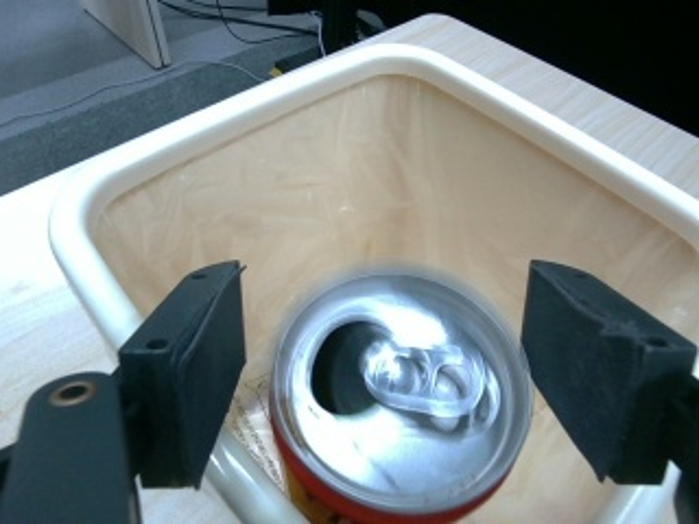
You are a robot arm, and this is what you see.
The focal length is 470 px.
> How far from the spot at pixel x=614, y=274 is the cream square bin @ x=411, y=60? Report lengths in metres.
0.114 m.
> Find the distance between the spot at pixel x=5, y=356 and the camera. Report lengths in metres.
0.258 m.
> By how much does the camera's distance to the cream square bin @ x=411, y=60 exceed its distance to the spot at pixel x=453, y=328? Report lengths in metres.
0.100 m.
